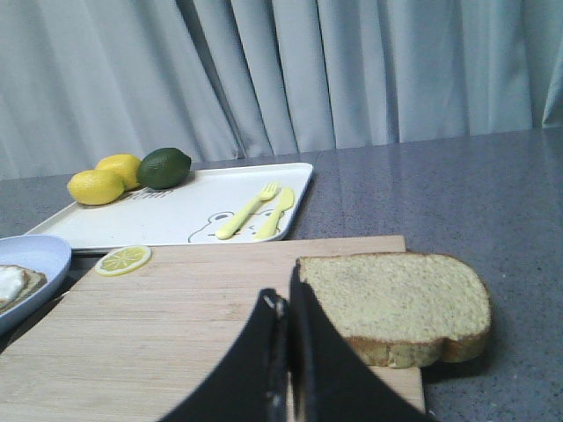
Is 8.7 cm more than the distance from the fingertips to the bread at (x=407, y=309)? Answer yes or no.
No.
Work out how the tool tip must move in its own frame to touch the wooden cutting board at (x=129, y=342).
12.2 cm left, 15.4 cm down, 18.4 cm forward.
